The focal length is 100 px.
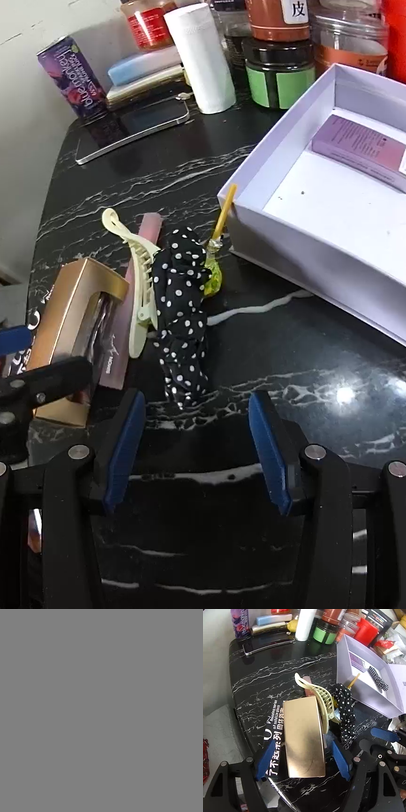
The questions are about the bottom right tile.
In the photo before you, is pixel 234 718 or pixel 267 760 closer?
pixel 267 760

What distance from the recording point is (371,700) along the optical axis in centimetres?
18.2

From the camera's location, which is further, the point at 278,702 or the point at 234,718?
the point at 234,718

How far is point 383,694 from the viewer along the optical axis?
24.1cm

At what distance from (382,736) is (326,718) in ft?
0.35

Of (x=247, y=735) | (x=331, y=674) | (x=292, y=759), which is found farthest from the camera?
(x=331, y=674)

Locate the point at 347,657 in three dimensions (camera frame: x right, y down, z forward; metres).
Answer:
(0.094, -0.118, 0.174)

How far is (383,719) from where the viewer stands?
20.7 centimetres

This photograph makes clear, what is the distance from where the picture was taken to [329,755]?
0.15 meters

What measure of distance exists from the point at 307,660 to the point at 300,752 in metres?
0.20

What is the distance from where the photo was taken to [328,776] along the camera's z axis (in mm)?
133

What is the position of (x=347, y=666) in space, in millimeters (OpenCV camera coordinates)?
(87, -89, 165)

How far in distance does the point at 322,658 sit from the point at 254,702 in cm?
19.8

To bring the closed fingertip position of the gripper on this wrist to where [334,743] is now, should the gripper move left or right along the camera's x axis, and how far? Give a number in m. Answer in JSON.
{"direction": "right", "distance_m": 0.038}

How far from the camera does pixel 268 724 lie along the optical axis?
4.90 inches

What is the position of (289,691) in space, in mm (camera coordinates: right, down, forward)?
(-27, -34, 170)

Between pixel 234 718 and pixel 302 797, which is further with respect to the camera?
pixel 234 718

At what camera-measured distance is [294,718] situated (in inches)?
4.52

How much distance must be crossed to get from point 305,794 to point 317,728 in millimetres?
120

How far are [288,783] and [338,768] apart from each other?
9.0cm

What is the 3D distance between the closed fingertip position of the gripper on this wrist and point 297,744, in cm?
2.4

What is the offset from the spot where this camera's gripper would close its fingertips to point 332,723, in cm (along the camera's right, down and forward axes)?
(5.3, -1.7, 3.8)

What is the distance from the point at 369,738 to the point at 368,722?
0.04m

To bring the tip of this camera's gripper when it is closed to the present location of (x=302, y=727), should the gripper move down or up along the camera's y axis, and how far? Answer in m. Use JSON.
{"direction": "up", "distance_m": 0.021}

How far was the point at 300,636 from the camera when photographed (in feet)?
0.73

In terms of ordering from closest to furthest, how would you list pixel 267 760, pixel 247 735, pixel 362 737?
pixel 267 760, pixel 247 735, pixel 362 737

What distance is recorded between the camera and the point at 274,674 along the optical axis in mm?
177
